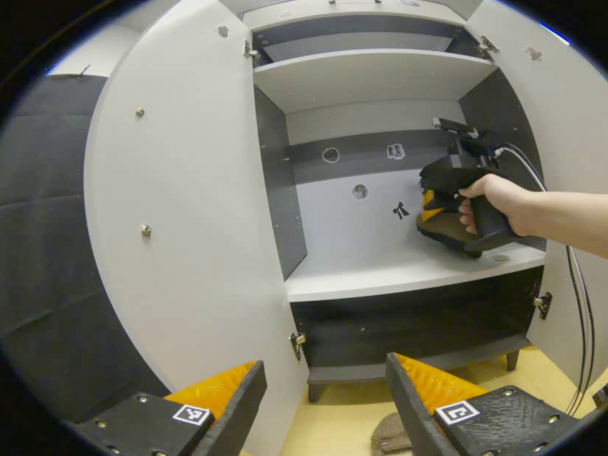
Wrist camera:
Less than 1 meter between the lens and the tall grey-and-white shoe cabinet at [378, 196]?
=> Yes.
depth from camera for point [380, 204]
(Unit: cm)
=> Around 55.7 centimeters.
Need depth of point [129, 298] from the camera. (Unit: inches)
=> Around 4.2 inches.
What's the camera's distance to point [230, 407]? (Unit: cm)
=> Around 7.6 centimeters.
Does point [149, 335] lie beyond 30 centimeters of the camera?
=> No.
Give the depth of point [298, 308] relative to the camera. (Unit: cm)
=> Around 41.3 centimeters.
